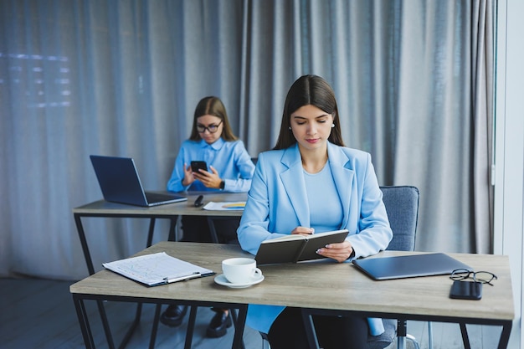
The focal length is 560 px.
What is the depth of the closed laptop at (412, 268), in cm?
159.7
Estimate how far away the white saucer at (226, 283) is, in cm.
147.3
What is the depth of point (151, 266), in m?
1.645
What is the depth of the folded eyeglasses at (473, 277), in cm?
150.7
